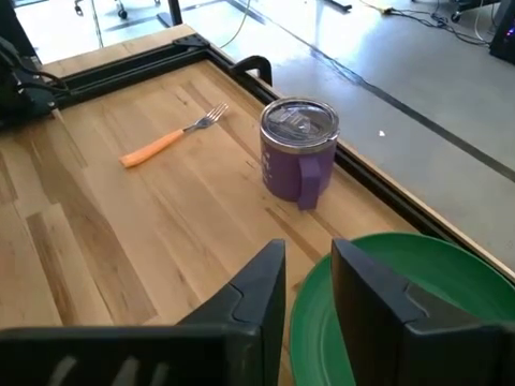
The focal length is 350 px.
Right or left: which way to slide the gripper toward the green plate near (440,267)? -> right
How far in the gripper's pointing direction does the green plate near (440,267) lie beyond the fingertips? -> 25.5 cm
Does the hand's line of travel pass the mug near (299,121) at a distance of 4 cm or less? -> yes
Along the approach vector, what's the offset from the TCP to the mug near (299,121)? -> 35.5 cm
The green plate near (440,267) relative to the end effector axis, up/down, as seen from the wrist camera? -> 16.7 cm down
